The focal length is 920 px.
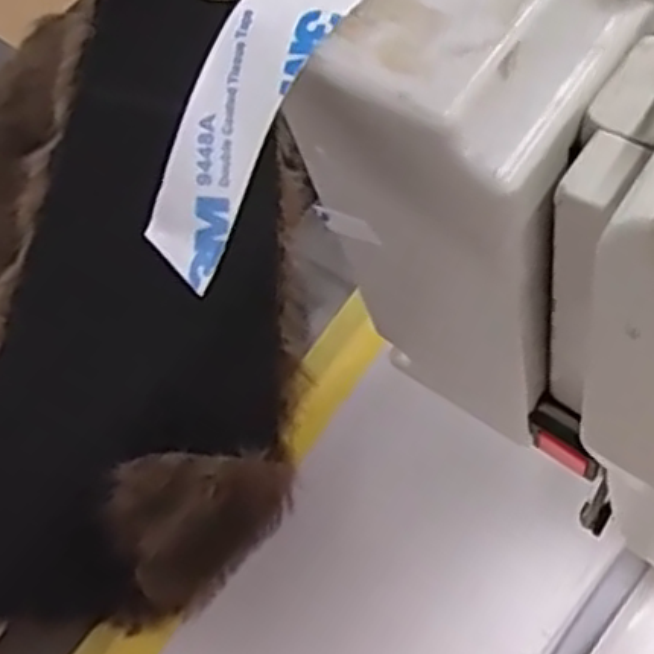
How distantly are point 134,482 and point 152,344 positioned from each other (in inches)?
2.45

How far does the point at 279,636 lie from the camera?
1.124ft

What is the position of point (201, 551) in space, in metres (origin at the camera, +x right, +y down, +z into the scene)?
(-0.039, 0.072, 0.331)

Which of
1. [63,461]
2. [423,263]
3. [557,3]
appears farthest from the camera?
[63,461]

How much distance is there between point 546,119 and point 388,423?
0.245 m

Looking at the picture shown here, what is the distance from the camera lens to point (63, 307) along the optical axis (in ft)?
1.230

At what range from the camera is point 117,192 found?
1.188ft

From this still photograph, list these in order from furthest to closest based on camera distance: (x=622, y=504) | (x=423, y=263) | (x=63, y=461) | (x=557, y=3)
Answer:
(x=63, y=461) > (x=622, y=504) > (x=423, y=263) > (x=557, y=3)

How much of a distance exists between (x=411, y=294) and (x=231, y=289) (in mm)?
185

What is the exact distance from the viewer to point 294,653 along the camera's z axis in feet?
1.117

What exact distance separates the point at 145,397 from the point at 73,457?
0.032 m

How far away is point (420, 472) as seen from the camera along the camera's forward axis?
0.349 m

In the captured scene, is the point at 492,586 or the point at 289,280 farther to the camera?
the point at 289,280

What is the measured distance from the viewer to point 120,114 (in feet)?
1.145

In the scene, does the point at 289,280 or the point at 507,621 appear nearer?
the point at 507,621

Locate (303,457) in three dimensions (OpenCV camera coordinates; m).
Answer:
(-0.007, 0.047, 0.359)

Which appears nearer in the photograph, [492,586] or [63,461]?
[492,586]

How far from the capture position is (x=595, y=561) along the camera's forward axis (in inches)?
12.75

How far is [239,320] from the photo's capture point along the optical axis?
0.380 meters

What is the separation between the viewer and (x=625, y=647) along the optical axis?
1.028ft

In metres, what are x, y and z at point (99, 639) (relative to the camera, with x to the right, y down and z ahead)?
(-0.074, 0.103, 0.350)

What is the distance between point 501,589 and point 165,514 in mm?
116

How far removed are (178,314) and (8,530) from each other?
0.094 m
